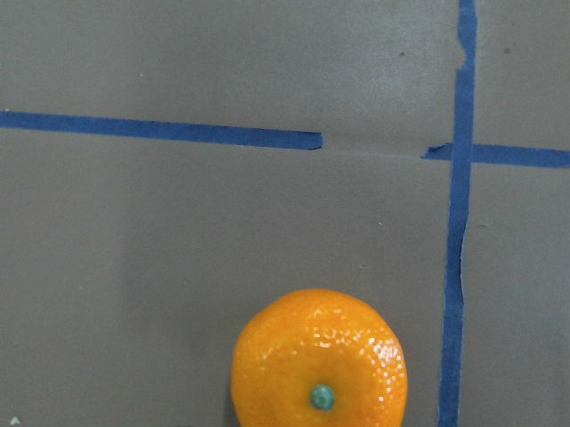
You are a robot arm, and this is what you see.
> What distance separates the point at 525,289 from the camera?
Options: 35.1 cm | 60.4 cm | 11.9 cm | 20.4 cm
20.4 cm
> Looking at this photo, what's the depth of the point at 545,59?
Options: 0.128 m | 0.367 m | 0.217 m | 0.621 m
0.217 m
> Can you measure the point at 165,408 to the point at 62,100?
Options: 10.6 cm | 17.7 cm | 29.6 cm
17.7 cm
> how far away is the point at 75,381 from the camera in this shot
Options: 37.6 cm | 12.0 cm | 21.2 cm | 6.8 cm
21.2 cm
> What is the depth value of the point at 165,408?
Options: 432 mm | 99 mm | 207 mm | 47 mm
207 mm
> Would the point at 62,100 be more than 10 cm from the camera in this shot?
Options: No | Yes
Yes
